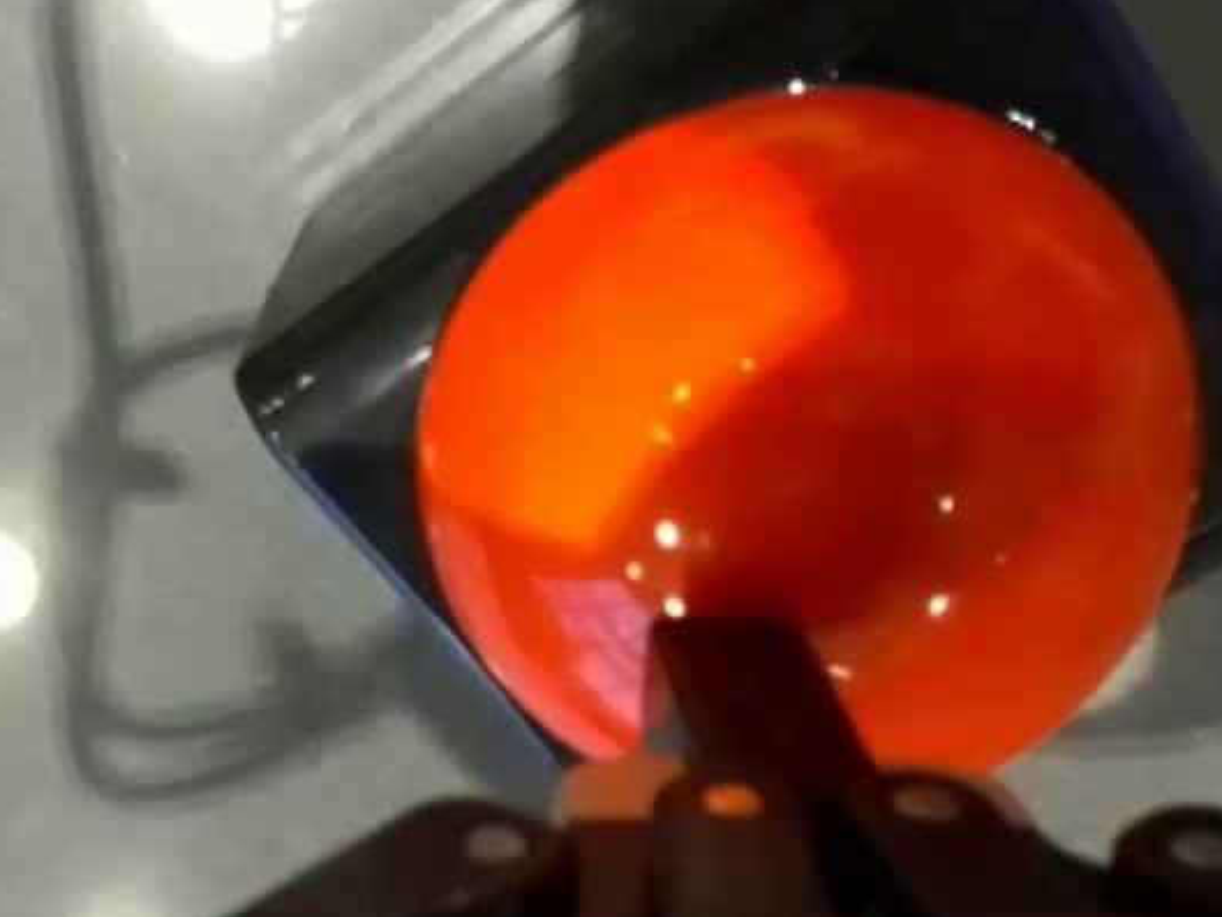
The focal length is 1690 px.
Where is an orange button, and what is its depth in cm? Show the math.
Position in the image: (807, 396)
Endpoints: (420, 410), (1198, 438)
Apparent size = sqrt((1198 - 420)^2 + (438 - 410)^2) = 779 px
Actual size: about 8.6 cm
Distance from the camera = focal length * actual size / apparent size = 1690 * 8.6 / 779 = 18.7 cm
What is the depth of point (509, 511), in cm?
19.0
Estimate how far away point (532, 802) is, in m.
0.328
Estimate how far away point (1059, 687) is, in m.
0.190
